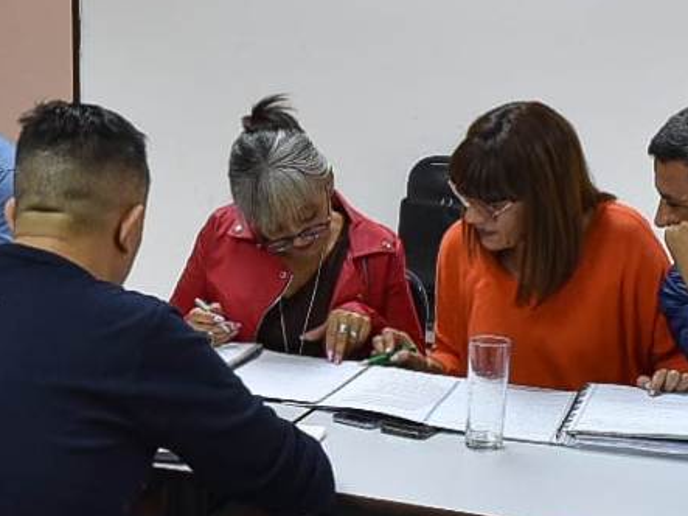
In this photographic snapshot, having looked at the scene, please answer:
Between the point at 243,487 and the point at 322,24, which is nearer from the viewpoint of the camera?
the point at 243,487

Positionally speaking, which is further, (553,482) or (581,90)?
(581,90)

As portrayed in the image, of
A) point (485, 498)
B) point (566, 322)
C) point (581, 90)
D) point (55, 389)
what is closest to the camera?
point (55, 389)

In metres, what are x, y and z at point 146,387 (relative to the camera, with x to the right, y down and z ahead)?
(-0.24, 0.16, 1.83)

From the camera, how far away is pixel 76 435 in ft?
5.89

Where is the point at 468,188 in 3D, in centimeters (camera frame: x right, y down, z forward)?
(22, -12, 282)

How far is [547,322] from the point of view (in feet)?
9.62

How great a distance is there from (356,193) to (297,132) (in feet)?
6.68

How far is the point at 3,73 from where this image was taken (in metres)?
6.82

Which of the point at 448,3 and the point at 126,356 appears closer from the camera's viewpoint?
the point at 126,356

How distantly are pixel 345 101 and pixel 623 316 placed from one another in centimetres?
215

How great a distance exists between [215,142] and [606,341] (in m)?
2.46

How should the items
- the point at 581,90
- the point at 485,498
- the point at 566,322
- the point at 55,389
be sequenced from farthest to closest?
the point at 581,90, the point at 566,322, the point at 485,498, the point at 55,389

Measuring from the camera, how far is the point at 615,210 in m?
2.96

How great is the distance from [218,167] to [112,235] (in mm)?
3189

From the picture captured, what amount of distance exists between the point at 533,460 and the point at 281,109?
1007mm

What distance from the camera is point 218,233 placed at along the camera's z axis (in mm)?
3151

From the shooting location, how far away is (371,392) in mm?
2683

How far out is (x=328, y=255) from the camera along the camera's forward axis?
308 centimetres

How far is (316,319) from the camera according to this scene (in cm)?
306

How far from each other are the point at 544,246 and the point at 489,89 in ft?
6.41

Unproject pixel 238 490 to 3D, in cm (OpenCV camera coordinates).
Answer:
(-14, 30, 201)

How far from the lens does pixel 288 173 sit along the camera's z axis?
289 centimetres
